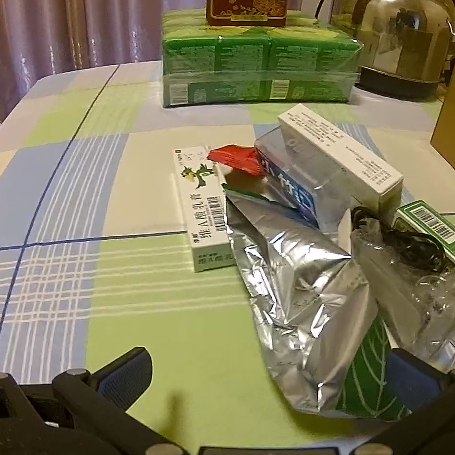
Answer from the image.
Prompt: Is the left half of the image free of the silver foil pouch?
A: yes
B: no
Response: A

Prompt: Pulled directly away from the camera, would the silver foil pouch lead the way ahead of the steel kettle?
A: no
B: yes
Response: A

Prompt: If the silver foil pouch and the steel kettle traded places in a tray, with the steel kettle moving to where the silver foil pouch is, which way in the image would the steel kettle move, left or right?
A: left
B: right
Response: A

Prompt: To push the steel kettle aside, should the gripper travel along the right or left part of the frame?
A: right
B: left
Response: A

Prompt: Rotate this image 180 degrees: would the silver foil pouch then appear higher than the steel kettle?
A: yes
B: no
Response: A

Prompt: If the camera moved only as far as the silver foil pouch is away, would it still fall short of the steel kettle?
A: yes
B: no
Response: A

